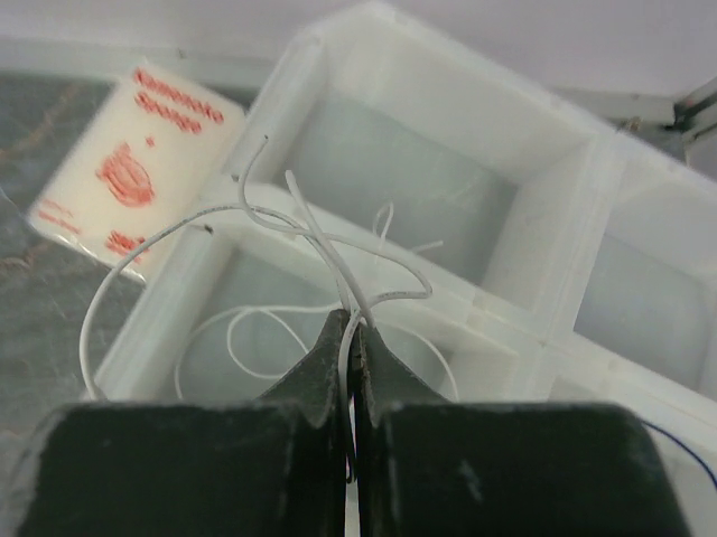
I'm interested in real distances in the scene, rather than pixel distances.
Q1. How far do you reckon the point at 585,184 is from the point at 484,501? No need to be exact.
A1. ~228 mm.

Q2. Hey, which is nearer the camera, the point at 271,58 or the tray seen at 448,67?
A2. The tray seen at 448,67.

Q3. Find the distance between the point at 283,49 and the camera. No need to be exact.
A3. ~285 mm.

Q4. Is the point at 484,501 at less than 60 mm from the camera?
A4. Yep.

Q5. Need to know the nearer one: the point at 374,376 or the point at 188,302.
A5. The point at 374,376.

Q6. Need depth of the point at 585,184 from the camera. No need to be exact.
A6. ~221 mm.

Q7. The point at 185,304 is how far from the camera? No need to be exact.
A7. ~216 mm.

